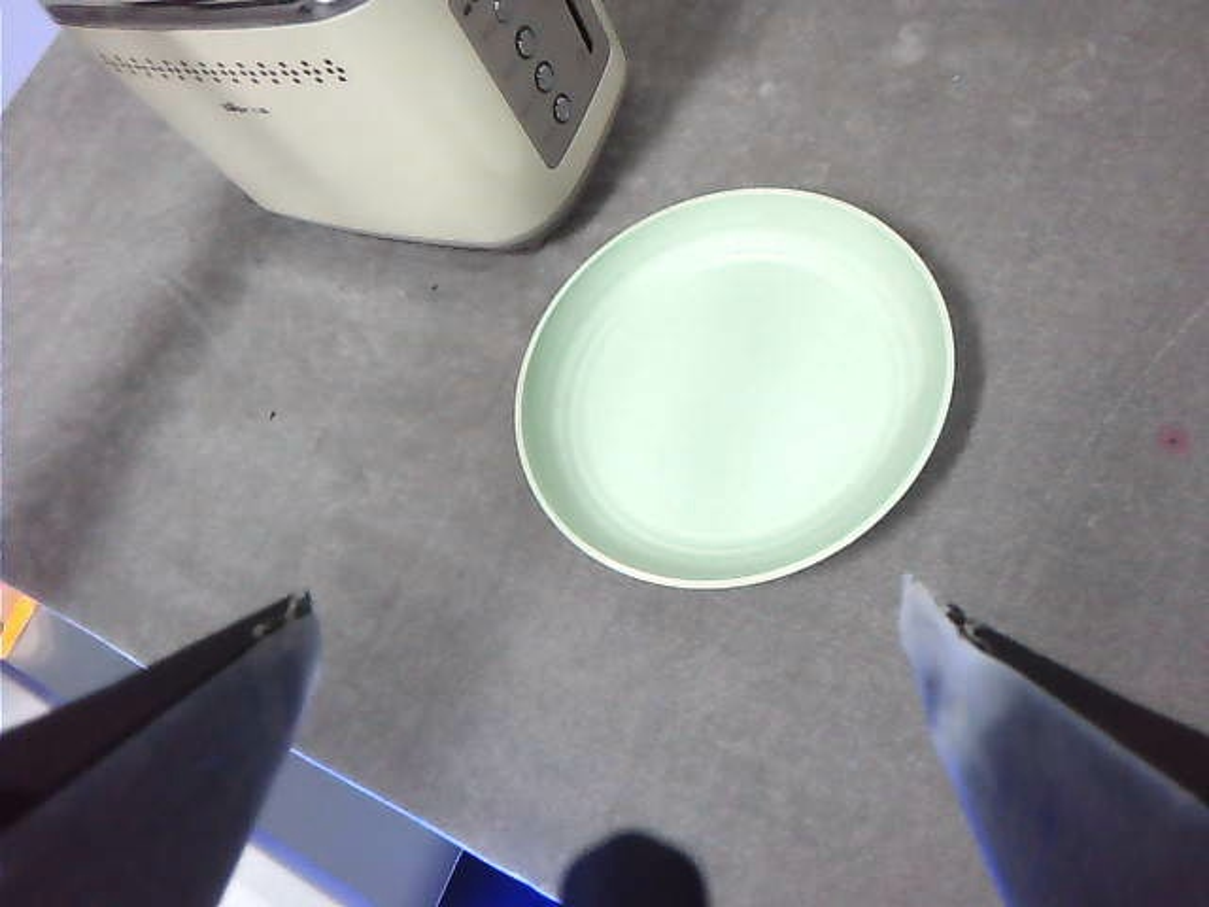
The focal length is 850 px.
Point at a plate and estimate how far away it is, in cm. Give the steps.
Position in the image: (737, 382)
Opposite edges: (534, 489), (936, 288)
Size in the image = sqrt((936 - 534)^2 + (489 - 288)^2) = 449 px
Physical size: about 19.7 cm
Depth = focal length * physical size / size in the image = 850 * 19.7 / 449 = 37.3 cm
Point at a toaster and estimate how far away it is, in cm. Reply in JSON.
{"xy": [435, 121], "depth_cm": 38.2}
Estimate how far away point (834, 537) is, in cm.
34.0
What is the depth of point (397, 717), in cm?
39.7
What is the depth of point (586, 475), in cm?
40.2
